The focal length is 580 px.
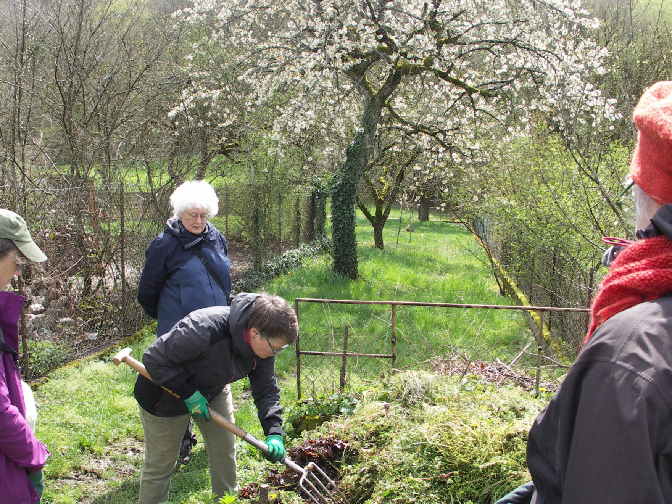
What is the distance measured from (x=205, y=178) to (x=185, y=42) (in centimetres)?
364

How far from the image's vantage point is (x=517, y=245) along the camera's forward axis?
1025 centimetres

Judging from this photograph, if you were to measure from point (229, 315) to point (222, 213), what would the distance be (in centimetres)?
927

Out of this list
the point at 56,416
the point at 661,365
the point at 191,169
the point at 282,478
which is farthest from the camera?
the point at 191,169

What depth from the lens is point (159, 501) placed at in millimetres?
3329

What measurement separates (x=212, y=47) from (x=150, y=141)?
4.12m

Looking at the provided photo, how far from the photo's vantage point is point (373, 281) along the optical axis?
11.9m

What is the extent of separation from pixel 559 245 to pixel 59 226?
21.4 feet

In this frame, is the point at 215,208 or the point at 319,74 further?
the point at 319,74

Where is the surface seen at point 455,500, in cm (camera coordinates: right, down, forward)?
(70, 146, 342)

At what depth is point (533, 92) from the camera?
13174 millimetres

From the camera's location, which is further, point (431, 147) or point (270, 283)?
point (431, 147)

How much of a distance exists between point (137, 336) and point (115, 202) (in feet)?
5.69

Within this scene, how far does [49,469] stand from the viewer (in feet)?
13.7

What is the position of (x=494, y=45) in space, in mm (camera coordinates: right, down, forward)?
(3039, -3982, 11678)

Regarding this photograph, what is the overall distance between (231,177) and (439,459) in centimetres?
1007

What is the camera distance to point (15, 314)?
2256 millimetres

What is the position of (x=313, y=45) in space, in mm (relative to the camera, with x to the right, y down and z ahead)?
(-430, -3782, 10931)

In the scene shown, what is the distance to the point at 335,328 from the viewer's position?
8082 mm

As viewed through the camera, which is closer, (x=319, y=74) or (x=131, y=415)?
(x=131, y=415)

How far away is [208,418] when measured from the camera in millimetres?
3211

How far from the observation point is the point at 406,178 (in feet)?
56.0

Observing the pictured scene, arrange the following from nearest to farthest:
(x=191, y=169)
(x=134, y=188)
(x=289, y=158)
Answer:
(x=134, y=188) → (x=191, y=169) → (x=289, y=158)
